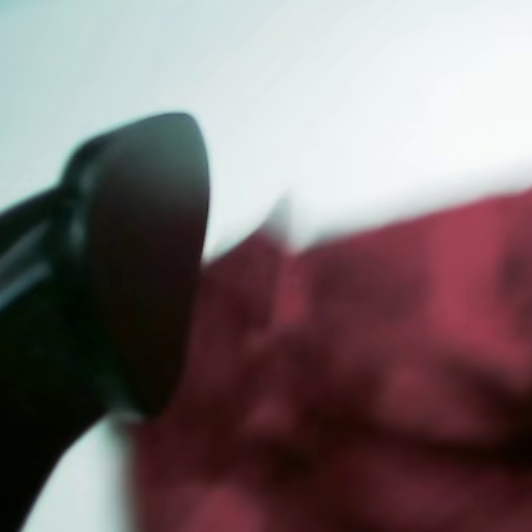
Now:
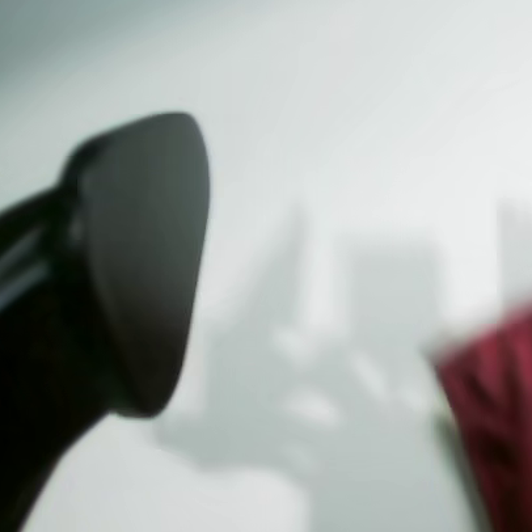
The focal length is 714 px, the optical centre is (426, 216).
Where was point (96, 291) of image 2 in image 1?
on the gripper
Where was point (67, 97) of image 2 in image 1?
out of view
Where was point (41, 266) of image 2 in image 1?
on the gripper
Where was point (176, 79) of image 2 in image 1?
out of view
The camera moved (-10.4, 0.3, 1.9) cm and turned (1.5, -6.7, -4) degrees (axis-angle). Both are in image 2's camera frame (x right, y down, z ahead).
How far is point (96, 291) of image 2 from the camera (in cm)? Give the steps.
Match in image 1: it moves with the camera, so can't triangulate
Depth ≈ 7.7 cm
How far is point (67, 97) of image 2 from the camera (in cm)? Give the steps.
Match in image 1: out of view, so can't triangulate
Depth ≈ 33.7 cm
